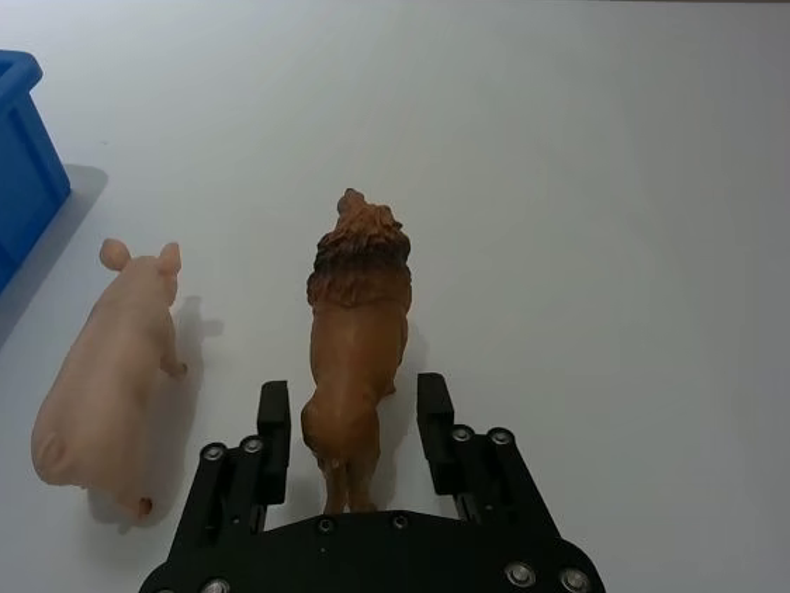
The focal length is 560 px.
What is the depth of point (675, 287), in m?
0.236
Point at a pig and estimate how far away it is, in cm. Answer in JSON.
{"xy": [117, 370], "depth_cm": 17.0}
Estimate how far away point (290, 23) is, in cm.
40.3
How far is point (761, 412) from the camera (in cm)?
19.7
